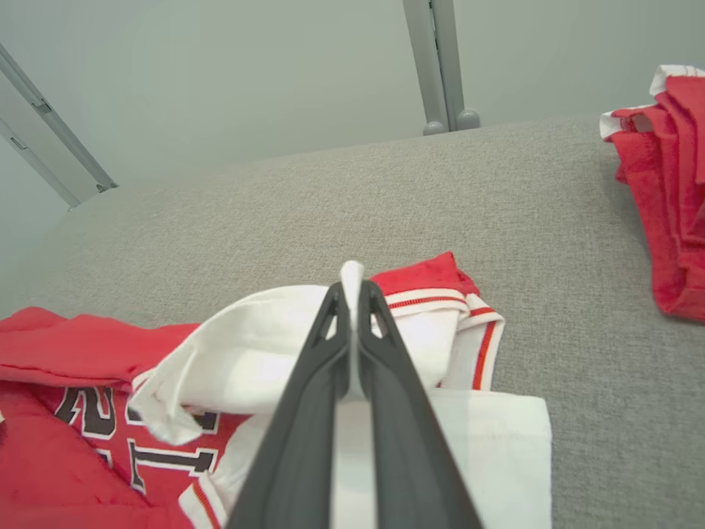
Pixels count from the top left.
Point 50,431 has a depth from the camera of 20.8 centimeters.
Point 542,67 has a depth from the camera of 54.8 centimeters.
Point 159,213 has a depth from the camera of 41.2 centimeters.
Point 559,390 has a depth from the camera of 15.0 centimeters.
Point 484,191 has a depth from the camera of 25.1 centimeters.
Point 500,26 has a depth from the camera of 52.5 centimeters.
